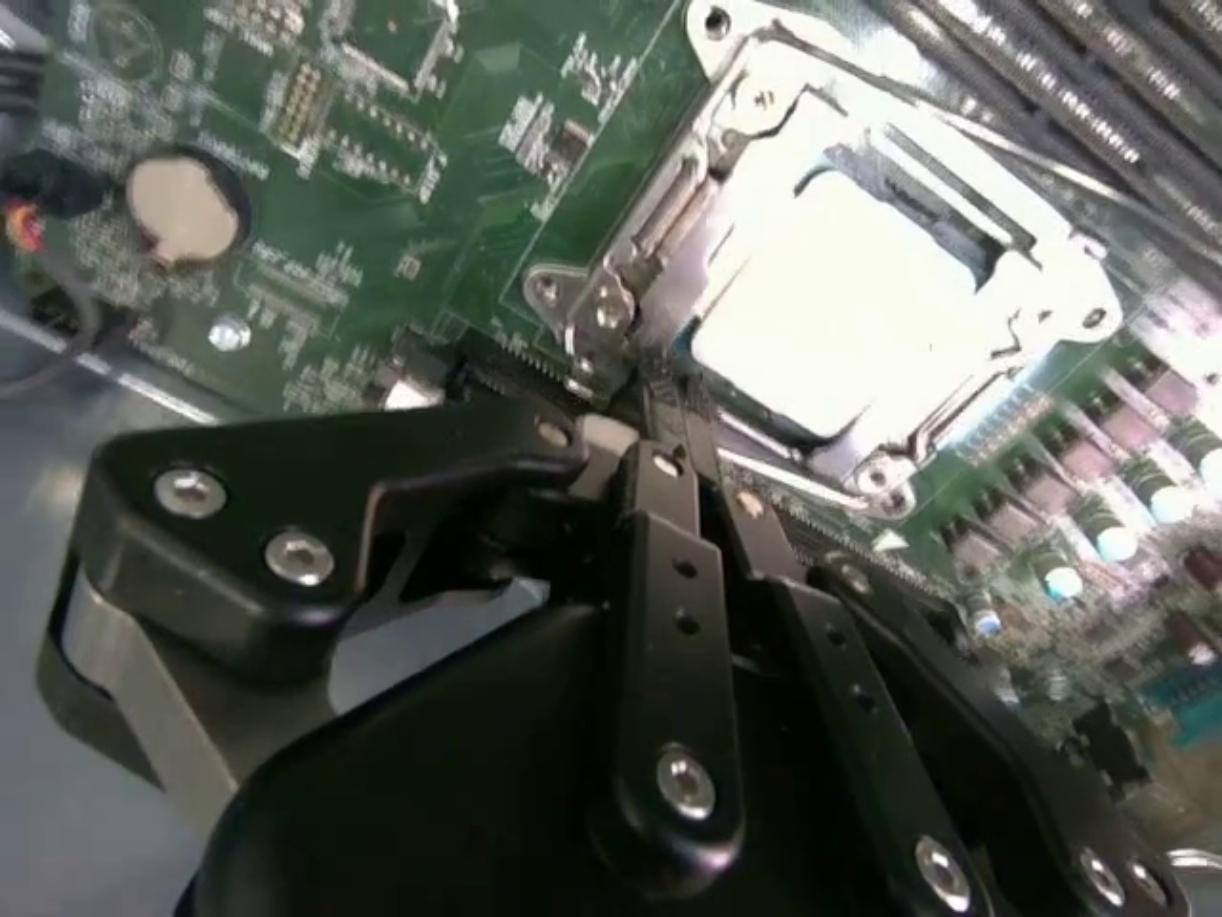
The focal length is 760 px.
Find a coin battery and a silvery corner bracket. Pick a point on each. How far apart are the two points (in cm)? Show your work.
Coin battery: pixel (182, 209), depth ≈ 14.1 cm
Silvery corner bracket: pixel (596, 308), depth ≈ 14.7 cm
Gap across the image ≈ 8.0 cm
Depth gap = 14.7 − 14.1 = 0.6 cm
Distance = √(gap across the image² + depth gap²) = √(8.0² + 0.6²) = 8.0 cm
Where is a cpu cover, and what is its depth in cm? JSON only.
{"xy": [869, 106], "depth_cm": 12.8}
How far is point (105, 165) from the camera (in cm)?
14.3
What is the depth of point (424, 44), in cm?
12.9
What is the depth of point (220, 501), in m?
0.072
